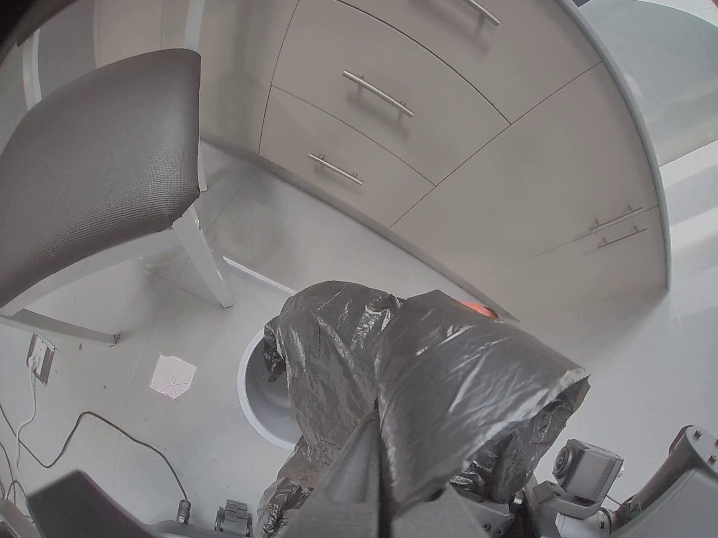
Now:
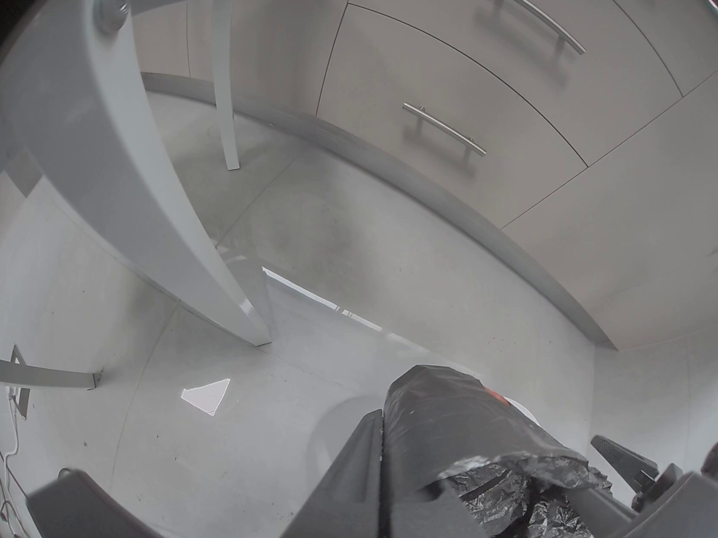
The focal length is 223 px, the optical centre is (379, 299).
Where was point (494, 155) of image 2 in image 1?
[372, 181]
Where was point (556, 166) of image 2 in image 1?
[413, 186]
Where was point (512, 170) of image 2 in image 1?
[385, 190]
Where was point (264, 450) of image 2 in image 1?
[229, 371]
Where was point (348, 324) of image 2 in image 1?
[280, 294]
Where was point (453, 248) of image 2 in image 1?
[359, 241]
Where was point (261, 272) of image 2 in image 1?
[223, 261]
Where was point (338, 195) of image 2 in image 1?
[276, 208]
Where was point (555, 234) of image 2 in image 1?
[427, 230]
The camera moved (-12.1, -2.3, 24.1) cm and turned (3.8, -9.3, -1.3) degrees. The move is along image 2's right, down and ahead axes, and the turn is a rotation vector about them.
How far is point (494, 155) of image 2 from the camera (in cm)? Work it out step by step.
Same point in image 1: (372, 181)
Lens distortion: too large to triangulate
Depth by eye ≈ 31.6 cm
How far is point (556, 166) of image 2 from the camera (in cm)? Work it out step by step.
Same point in image 1: (413, 186)
Lens distortion: too large to triangulate
Depth by eye ≈ 27.7 cm
